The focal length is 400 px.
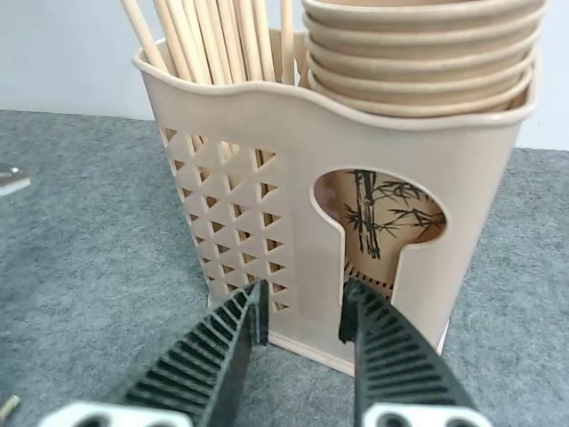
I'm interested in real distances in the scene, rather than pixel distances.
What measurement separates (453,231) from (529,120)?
0.314 metres

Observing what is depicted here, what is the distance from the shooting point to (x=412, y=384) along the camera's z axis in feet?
0.282

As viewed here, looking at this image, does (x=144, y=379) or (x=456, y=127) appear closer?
(x=144, y=379)

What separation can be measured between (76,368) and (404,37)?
0.238 m

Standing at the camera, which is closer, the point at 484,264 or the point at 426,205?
the point at 426,205

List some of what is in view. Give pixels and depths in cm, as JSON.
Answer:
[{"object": "basket", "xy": [259, 179], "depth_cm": 16.3}]

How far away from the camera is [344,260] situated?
0.180 m

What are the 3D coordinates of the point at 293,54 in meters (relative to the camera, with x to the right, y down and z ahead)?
(-0.001, -0.079, 0.200)

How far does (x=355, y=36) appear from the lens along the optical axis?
109 millimetres

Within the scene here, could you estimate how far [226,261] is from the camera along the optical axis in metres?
0.213

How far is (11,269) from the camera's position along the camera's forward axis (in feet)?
0.950

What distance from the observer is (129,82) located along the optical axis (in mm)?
465

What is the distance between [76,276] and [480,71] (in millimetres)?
281

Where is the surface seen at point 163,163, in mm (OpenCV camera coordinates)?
(-131, -51, 400)

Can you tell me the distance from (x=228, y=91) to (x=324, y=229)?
6.5 centimetres

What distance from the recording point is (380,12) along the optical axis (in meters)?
0.102

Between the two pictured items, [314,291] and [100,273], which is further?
[100,273]

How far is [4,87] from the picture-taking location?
0.507 meters
